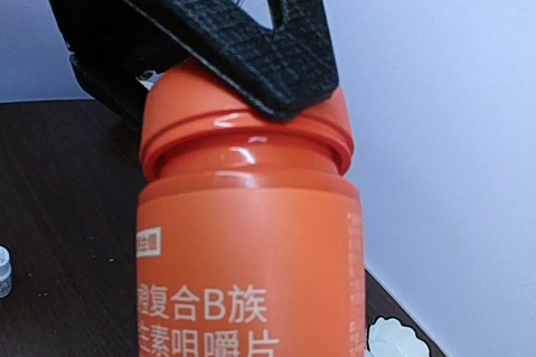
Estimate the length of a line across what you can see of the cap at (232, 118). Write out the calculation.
True size ≈ 4.3 cm
Endpoints: (143, 121), (347, 115)
Size in the image = √((347 - 143)² + (121 - 115)²) = 204 px
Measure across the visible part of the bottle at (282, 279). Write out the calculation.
True size ≈ 4.5 cm
Endpoints: (138, 279), (363, 279)
Size in the image = 363 - 138 = 225 px
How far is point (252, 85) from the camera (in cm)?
6.3
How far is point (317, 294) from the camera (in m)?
0.065
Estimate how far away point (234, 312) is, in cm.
6.2
